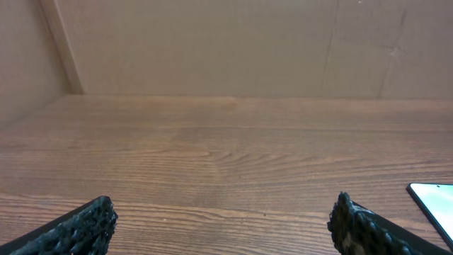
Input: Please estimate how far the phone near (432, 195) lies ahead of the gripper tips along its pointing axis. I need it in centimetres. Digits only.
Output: 16.2
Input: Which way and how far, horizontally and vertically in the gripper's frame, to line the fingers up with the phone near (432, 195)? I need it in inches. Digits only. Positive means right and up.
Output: (+10.7, -5.5)
